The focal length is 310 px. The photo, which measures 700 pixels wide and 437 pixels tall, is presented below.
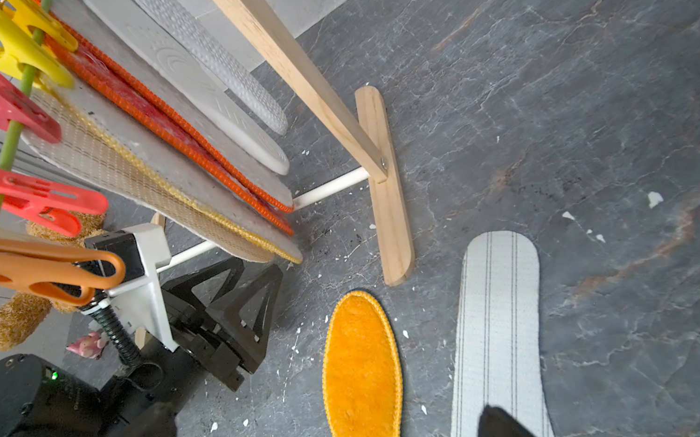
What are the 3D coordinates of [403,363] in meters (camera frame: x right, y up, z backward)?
(0.046, -0.120, -0.272)

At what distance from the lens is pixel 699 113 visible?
236 millimetres

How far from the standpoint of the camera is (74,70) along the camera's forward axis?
18.6 centimetres

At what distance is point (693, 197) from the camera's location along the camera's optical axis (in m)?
0.221

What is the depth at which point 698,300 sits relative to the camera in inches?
7.98

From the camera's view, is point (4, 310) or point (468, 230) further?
point (4, 310)

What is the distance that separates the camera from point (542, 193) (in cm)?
26.5

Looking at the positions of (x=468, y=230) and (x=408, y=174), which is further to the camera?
(x=408, y=174)

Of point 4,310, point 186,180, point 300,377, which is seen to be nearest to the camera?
point 186,180

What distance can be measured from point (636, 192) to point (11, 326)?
824 millimetres

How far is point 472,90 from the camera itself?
327 millimetres

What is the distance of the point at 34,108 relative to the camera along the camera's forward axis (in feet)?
0.501

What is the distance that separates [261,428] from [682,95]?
44.6 cm

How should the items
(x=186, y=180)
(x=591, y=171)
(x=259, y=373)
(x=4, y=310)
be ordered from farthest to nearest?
1. (x=4, y=310)
2. (x=259, y=373)
3. (x=591, y=171)
4. (x=186, y=180)

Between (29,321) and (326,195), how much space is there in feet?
1.907

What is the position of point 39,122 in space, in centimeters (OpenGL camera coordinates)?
(-15.9, 4.6, -15.4)

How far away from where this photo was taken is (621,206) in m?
0.237

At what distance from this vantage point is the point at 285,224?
327 millimetres

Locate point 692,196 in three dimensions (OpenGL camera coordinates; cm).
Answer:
(22.3, 1.2, -22.1)

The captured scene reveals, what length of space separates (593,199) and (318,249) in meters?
0.249

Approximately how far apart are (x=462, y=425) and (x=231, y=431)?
0.255 m

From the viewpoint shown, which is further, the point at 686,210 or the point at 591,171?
the point at 591,171

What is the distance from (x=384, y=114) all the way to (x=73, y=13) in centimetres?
27.1
